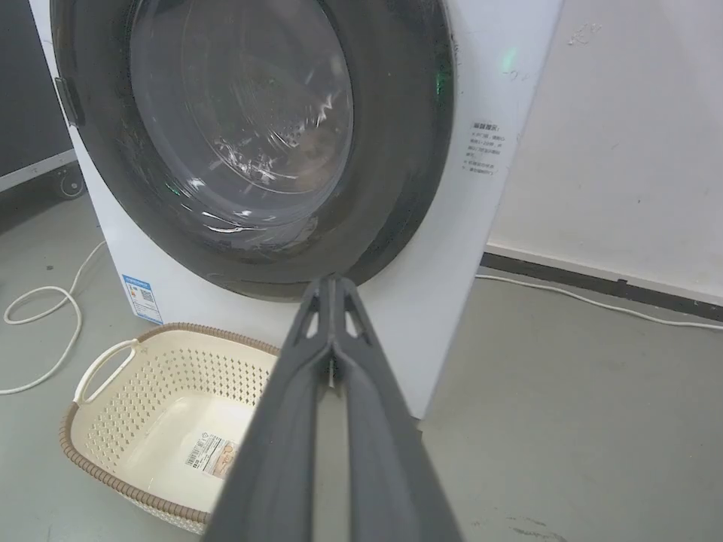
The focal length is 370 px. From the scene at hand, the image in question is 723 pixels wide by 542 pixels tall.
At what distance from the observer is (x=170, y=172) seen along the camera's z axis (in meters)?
0.49

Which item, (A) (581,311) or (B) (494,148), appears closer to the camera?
(B) (494,148)

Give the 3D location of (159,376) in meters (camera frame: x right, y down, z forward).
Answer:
(-0.336, 0.177, 0.579)

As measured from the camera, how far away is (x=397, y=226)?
37.7 centimetres

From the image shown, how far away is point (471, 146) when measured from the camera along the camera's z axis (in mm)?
359

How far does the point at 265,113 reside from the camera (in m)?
0.45

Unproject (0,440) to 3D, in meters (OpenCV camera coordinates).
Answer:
(-0.593, 0.282, 0.525)

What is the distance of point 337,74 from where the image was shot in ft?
1.27

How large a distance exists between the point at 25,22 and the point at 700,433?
1.80 meters

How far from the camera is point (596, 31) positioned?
0.70 m

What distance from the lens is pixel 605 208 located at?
2.877 feet

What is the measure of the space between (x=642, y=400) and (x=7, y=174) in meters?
1.64

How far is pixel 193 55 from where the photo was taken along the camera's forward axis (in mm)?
430

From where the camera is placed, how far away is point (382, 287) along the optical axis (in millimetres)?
487

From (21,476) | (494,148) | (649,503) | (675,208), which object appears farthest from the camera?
(675,208)

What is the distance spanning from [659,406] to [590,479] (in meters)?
0.24

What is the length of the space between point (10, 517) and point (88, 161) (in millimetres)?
531

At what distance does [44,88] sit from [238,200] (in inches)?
38.13

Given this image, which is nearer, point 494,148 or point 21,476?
point 494,148

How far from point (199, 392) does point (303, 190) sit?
41.0cm

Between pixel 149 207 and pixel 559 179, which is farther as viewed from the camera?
pixel 559 179

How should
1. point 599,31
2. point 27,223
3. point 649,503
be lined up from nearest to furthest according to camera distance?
point 649,503
point 599,31
point 27,223

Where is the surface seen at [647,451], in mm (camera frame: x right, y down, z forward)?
(483, 306, 653)
